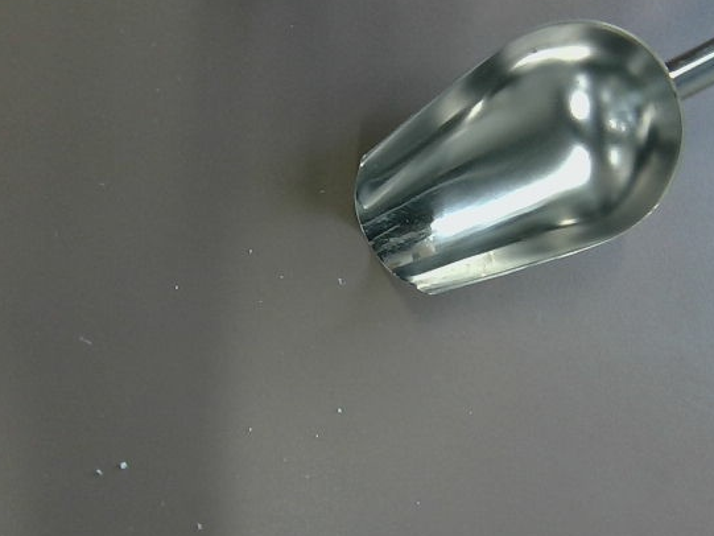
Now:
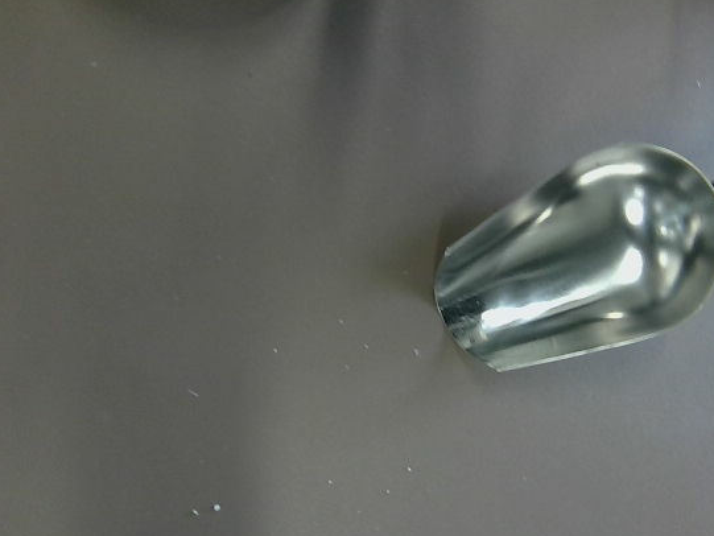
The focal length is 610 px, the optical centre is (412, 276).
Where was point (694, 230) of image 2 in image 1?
[648, 120]
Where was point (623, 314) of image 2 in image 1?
[569, 222]
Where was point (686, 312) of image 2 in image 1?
[641, 215]
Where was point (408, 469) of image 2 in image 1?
[339, 410]
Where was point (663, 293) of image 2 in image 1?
[614, 196]
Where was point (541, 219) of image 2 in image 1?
[473, 115]
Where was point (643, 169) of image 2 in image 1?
[587, 53]
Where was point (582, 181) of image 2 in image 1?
[518, 68]
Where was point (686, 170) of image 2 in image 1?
[636, 50]
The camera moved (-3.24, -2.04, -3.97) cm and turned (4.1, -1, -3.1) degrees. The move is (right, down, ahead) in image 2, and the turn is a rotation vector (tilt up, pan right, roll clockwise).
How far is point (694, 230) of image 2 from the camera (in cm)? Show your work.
Same point in image 1: (648, 120)
Lens distortion: small
With the camera's turn undone = (648, 120) rotated by (-4.1, 1, 3.1) degrees = (664, 178)
Parallax in y = 178 - 230 = -52 px
Pixels from centre = 178 - 276 = -98 px
Depth = (focal length · move down - pixels from centre · move ahead) / parallax = (610 · (-2.04) - (-98) · (-3.97)) / (-52) = (-1244.4 - 389.06) / (-52) = -1633.46 / (-52) = 31.4 cm
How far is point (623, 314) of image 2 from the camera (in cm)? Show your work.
Same point in image 1: (569, 222)
Lens distortion: small
With the camera's turn undone = (569, 222) rotated by (-4.1, 1, 3.1) degrees = (581, 274)
Parallax in x = 581 - 623 = -42 px
Pixels from centre = 581 - 412 = 169 px
Depth = (focal length · move right - pixels from centre · move ahead) / parallax = (610 · (-3.24) - 169 · (-3.97)) / (-42) = (-1976.4 - (-670.93)) / (-42) = -1305.47 / (-42) = 31.1 cm
